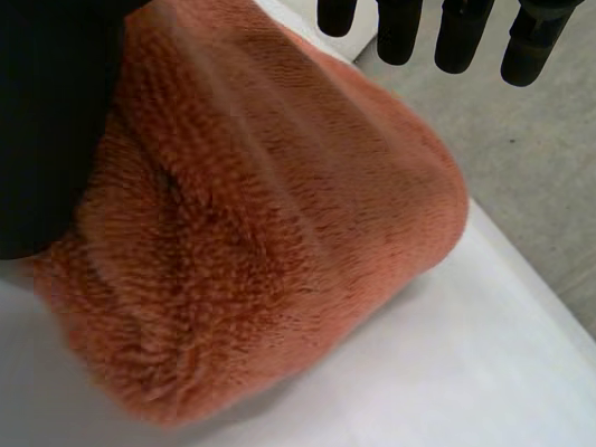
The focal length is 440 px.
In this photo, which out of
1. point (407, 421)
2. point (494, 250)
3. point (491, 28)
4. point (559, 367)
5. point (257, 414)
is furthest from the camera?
point (491, 28)

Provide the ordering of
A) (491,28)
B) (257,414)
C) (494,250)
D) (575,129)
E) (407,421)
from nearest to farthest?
(257,414) → (407,421) → (494,250) → (575,129) → (491,28)

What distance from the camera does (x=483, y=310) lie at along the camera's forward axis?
0.950 feet

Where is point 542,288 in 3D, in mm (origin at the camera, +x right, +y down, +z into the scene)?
(308, 83, 540)

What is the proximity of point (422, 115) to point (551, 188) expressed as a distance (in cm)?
25.5

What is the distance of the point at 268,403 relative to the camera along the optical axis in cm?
12.4

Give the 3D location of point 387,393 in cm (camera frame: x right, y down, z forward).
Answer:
(3.2, 6.1, 15.7)

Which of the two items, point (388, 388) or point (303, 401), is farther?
point (388, 388)

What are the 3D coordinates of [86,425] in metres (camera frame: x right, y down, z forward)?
(-0.044, 0.042, 0.093)

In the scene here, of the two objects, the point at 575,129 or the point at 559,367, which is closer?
the point at 559,367

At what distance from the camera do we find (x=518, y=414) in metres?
0.213

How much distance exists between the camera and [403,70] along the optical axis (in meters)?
0.807

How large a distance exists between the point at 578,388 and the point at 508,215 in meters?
0.360

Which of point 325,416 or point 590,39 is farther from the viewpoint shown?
point 590,39

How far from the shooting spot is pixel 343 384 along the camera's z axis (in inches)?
5.76

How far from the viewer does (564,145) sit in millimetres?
598

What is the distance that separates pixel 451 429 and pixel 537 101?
610 millimetres

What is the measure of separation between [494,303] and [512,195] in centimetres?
37.3

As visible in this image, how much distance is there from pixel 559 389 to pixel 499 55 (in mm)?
571

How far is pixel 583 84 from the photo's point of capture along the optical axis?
594mm

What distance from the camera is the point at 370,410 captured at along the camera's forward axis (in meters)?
0.145

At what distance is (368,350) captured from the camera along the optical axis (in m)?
0.169

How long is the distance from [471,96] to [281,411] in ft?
2.292
